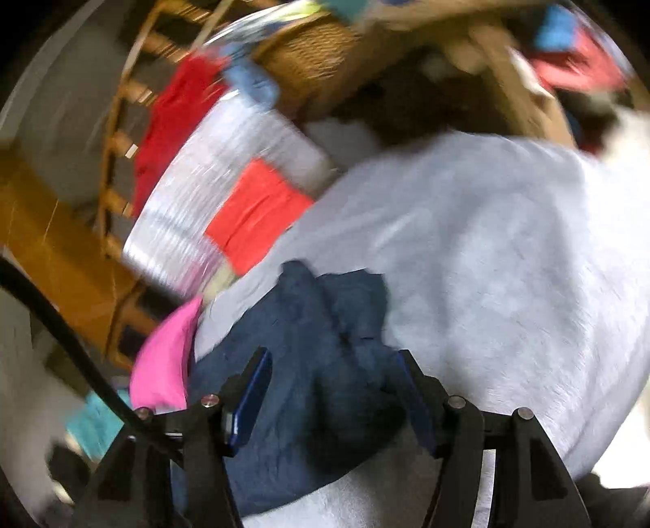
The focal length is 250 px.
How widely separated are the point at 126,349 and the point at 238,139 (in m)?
1.101

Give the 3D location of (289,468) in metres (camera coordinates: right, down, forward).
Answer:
(-0.031, 0.146, 0.158)

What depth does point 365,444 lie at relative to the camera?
0.488ft

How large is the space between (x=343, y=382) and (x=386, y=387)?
0.107 ft

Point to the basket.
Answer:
(320, 44)

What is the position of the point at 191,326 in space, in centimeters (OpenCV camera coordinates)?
(-43.7, 12.9, 69.8)

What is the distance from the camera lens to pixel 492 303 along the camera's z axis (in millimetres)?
175

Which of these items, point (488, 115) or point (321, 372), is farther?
point (488, 115)

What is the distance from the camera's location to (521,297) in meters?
0.154

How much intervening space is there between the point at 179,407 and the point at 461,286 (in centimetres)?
71.2

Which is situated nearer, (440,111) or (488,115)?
(488,115)

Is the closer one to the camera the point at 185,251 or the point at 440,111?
the point at 440,111

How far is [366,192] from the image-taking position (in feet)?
1.566

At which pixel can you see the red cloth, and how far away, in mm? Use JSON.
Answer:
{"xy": [174, 118], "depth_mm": 709}

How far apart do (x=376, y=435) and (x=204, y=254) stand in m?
1.074

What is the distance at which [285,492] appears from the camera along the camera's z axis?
153 mm

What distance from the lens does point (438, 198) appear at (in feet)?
0.987

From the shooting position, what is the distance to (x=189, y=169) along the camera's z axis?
2.698ft

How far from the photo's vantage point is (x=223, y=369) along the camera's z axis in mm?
327

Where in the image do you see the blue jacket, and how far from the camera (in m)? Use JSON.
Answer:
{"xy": [309, 366], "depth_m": 0.205}
